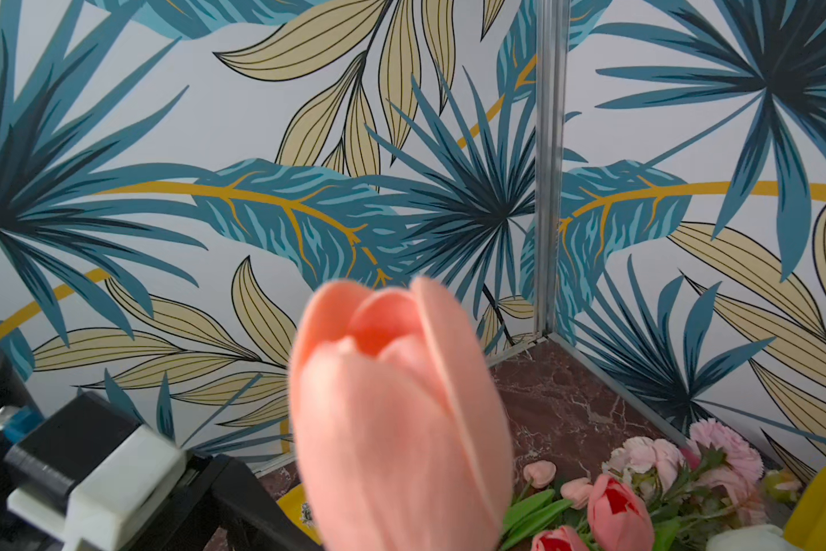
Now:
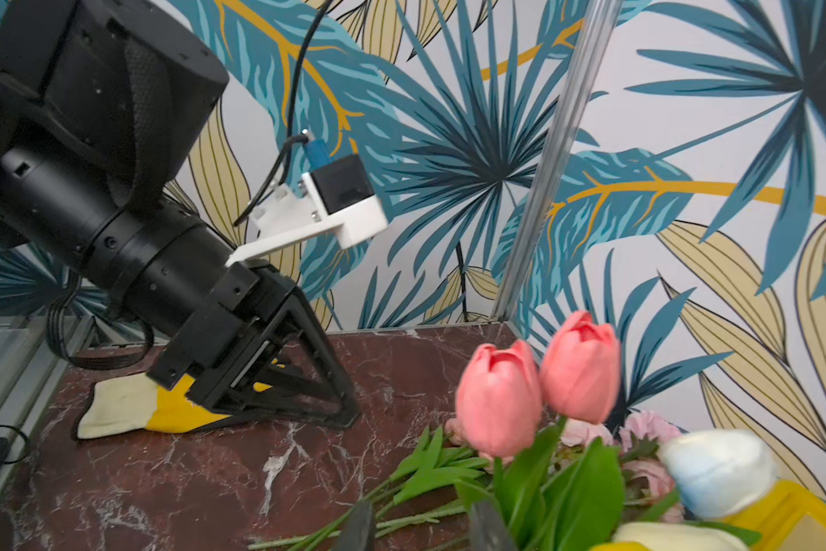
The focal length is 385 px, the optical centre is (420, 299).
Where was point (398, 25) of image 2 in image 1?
[373, 143]
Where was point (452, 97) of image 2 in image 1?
[439, 175]
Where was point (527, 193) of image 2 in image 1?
[533, 217]
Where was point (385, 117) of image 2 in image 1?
[386, 218]
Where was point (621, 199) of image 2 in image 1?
[624, 208]
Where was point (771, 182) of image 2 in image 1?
[763, 176]
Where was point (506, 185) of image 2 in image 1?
[511, 221]
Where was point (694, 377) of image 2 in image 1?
[745, 364]
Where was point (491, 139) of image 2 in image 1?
[485, 190]
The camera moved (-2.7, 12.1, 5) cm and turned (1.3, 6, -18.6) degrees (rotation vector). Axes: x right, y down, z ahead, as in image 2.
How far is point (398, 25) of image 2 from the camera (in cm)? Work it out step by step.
In image 1: (373, 143)
Lens distortion: small, but non-square pixels can throw off triangulation
Depth by eye: about 51.5 cm
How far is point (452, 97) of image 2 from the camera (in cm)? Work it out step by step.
In image 1: (439, 175)
Lens distortion: small, but non-square pixels can throw off triangulation
Depth by eye: about 59.1 cm
